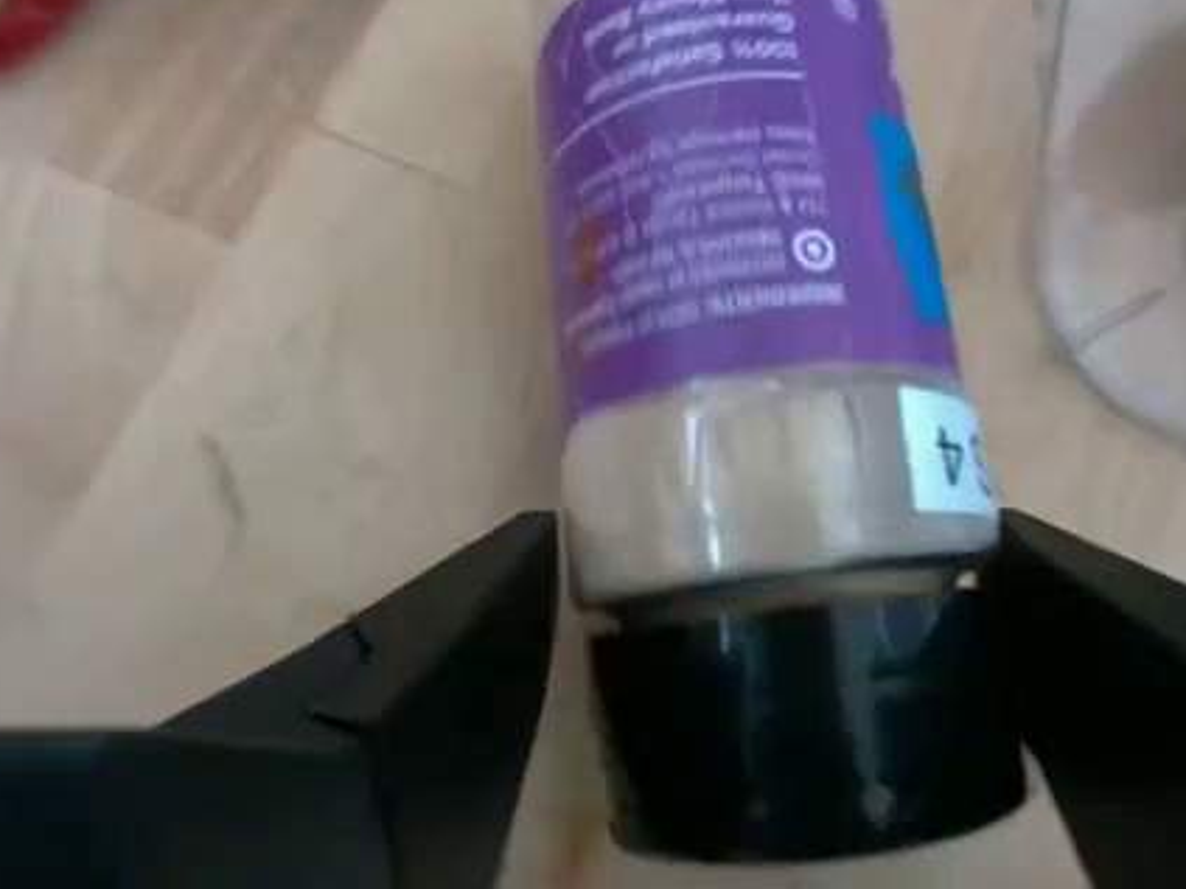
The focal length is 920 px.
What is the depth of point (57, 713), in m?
0.10
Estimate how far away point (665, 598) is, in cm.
8.3
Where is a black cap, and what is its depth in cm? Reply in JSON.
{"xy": [814, 744], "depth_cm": 7.8}
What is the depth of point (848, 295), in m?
0.09
